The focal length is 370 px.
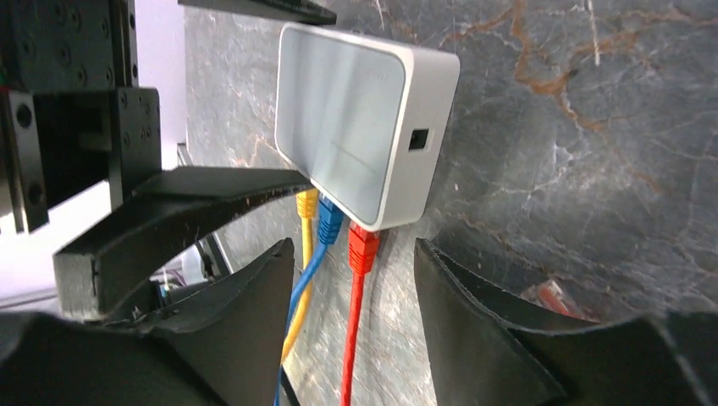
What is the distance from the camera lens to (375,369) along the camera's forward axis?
0.644 ft

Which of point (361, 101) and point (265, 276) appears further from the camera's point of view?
point (361, 101)

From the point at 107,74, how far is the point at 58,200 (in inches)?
1.75

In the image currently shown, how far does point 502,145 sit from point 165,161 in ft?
2.05

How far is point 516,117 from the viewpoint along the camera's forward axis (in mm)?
110

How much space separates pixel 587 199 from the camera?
9.7 centimetres

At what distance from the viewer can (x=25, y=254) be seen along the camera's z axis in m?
0.57

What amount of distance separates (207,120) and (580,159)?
0.41 meters

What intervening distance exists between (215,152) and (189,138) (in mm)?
150

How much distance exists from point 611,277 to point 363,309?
127 mm

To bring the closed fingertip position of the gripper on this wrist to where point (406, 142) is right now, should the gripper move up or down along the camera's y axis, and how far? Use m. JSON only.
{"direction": "up", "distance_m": 0.038}

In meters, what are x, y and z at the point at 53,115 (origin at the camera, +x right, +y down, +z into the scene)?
(-0.097, -0.029, 0.116)

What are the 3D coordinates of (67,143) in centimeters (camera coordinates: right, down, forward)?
(-9.9, -2.1, 12.4)

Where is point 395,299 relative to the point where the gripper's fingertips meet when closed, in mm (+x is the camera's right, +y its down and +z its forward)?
(19, 28, 24)

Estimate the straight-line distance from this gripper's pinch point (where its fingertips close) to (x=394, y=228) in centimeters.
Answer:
2.5

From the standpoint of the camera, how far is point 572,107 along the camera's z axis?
3.81 inches

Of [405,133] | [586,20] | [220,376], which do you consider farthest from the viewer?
[405,133]

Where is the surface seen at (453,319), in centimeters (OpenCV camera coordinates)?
(2.4, 2.8, 9.0)

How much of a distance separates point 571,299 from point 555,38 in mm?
73

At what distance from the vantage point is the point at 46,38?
0.09 metres

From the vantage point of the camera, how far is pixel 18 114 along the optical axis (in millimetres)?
89

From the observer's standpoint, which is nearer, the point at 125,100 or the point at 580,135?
the point at 580,135

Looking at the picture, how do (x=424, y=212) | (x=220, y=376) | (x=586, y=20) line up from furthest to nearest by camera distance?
(x=424, y=212), (x=586, y=20), (x=220, y=376)

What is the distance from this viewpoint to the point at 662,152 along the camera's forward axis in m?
0.08

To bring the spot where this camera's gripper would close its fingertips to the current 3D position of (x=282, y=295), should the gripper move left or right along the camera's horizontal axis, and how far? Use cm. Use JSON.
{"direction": "left", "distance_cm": 2.4}

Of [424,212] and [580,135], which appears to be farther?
[424,212]

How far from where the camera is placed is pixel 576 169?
0.10 m
